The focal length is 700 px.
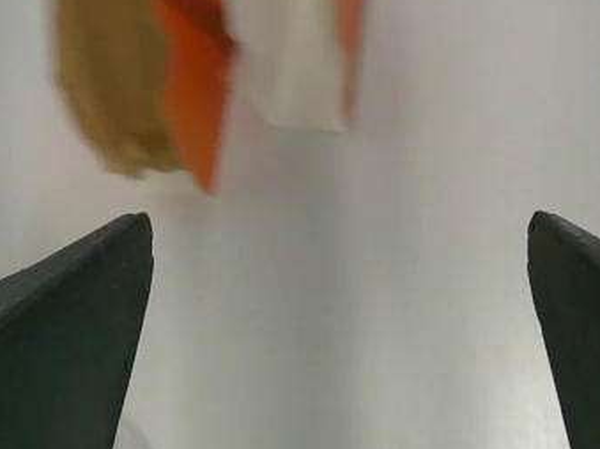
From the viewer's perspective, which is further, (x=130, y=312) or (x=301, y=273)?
(x=301, y=273)

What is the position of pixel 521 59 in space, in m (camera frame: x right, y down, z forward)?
(0.145, -0.109, 0.439)

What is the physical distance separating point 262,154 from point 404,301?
0.135m

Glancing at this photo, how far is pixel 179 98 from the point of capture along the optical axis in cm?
40.5

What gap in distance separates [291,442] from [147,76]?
23.8cm

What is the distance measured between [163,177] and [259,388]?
0.153 metres

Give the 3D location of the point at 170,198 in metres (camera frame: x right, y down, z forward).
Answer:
(-0.087, -0.018, 0.476)

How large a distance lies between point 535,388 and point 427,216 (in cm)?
12.1

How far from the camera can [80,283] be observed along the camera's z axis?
11.4 cm

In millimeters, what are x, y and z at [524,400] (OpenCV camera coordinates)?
(134, 104, 415)

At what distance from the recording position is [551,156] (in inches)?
16.84

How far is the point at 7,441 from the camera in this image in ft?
0.301

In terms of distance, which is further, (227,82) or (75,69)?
(227,82)

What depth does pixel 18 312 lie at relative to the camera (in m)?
0.095

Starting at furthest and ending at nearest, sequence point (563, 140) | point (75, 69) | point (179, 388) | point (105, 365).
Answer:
point (179, 388) > point (563, 140) > point (75, 69) > point (105, 365)

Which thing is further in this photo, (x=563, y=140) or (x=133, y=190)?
(x=133, y=190)

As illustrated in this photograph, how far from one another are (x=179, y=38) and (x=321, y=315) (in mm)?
192

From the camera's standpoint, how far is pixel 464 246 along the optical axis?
1.419 feet

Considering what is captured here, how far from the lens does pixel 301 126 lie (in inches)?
18.25

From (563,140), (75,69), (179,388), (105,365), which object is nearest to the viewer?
(105,365)

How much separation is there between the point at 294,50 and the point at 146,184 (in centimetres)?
14.6

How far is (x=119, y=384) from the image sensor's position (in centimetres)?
13.4

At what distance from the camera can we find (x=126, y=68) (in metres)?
0.394
